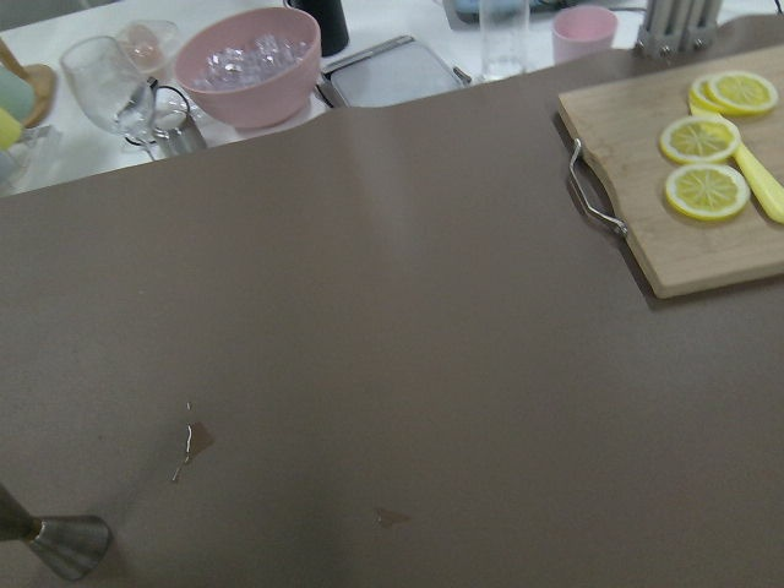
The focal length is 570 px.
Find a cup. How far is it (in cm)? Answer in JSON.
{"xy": [583, 30], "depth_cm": 69.4}
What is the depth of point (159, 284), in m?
0.511
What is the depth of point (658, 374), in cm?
38.5
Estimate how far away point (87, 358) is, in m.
0.478
